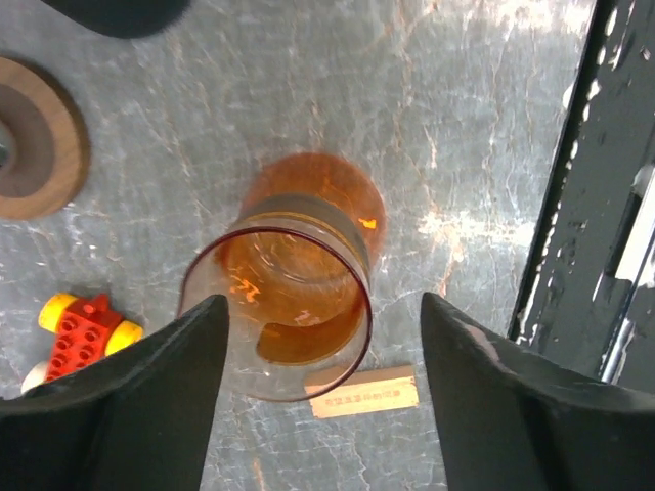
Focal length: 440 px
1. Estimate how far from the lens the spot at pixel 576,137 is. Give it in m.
Maybe 0.252 m.
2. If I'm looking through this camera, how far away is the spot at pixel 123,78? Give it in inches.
The camera is 10.4 in from the spot at pixel 123,78.
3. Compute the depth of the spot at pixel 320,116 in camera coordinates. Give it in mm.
Roughly 261 mm.
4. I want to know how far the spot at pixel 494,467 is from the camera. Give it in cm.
About 8.1 cm from the camera.
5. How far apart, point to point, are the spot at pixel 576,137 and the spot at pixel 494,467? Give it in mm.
It's about 228 mm.
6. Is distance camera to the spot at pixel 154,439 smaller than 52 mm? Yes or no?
No.
